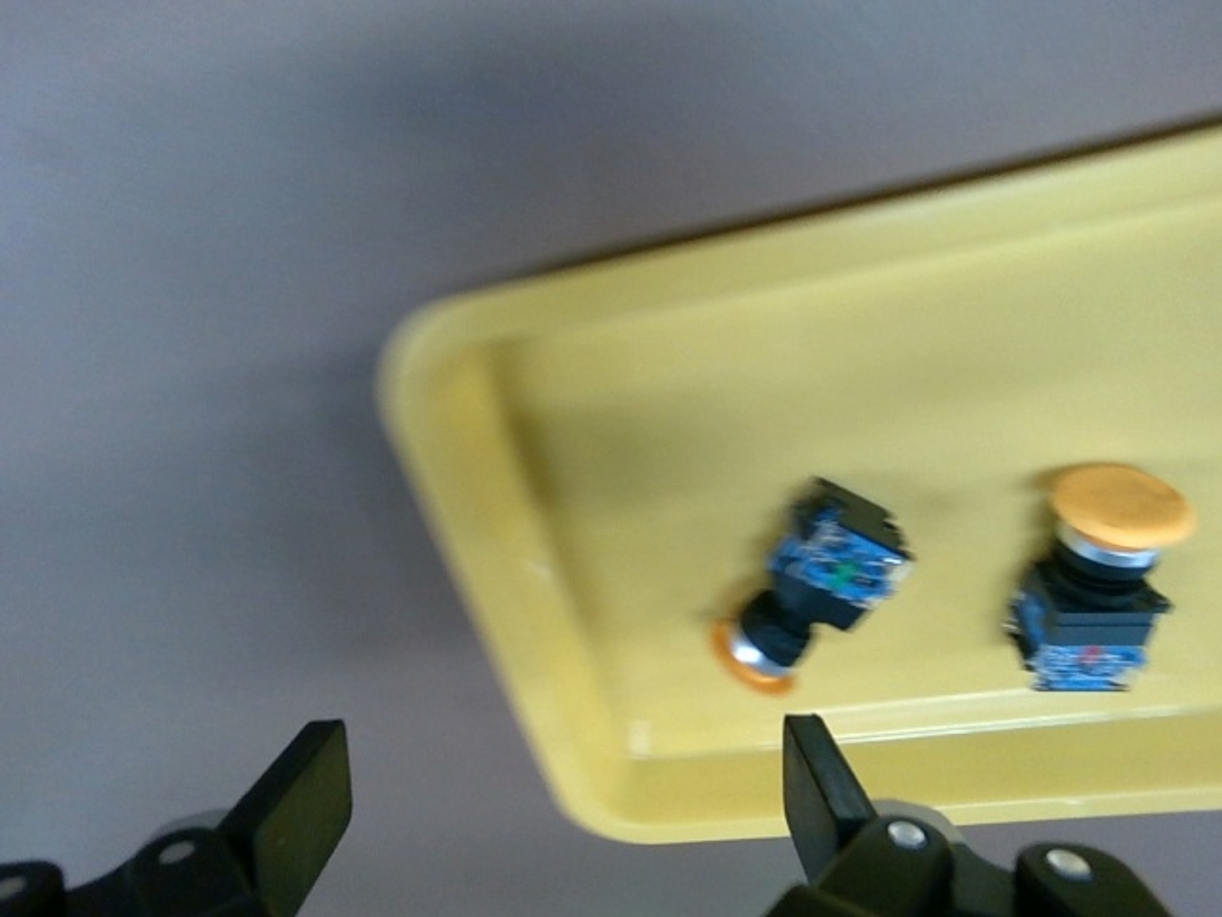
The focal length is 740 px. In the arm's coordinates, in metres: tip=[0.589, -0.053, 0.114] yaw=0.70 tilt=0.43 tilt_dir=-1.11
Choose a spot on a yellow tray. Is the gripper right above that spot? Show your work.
Yellow tray: pixel (608, 428)
Spot straight below the gripper: (616, 455)
Offset right in the picture ≈ -0.002 m
Offset up in the picture ≈ 0.011 m
Picture right, in the arm's axes = (cos(yaw), sin(yaw)) = (cos(0.70), sin(0.70)) = (0.765, 0.644)
Picture up, in the arm's axes = (-sin(yaw), cos(yaw)) = (-0.644, 0.765)
Move = offset right × picture right + offset up × picture up = -0.002 × (0.765, 0.644) + 0.011 × (-0.644, 0.765) = (-0.009, 0.007) m
Goal = tip + move = (0.589, -0.053) + (-0.009, 0.007) = (0.580, -0.046) m
Length of the move = √((-0.009)² + 0.007²) = 0.011 m
Lined up (within 0.02 m)? 0.011 < 0.02, so yes
